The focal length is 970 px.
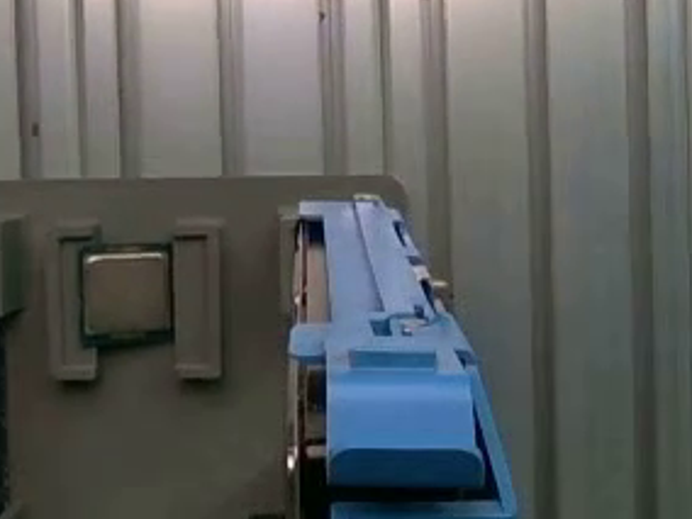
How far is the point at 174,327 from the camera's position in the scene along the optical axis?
0.37 metres

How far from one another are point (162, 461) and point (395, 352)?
0.907 ft

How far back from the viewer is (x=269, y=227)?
0.37m

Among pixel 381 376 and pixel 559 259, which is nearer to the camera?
pixel 381 376

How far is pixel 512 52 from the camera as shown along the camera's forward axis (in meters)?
0.38

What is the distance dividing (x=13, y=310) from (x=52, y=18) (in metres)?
0.12

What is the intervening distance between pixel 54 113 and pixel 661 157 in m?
0.24

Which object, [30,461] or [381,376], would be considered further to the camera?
[30,461]

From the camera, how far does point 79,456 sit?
37.9 centimetres

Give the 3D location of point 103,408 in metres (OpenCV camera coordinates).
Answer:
(-0.094, 0.057, 0.377)

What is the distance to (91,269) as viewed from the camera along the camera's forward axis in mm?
361

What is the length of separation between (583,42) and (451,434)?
299 millimetres

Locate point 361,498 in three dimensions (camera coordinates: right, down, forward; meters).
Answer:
(0.002, 0.027, 0.114)

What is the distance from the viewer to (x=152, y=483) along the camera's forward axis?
1.249 feet

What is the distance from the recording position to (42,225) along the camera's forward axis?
0.37 m

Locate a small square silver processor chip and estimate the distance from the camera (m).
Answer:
(125, 293), 0.364 m

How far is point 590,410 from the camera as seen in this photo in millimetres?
392

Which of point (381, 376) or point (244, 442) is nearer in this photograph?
point (381, 376)
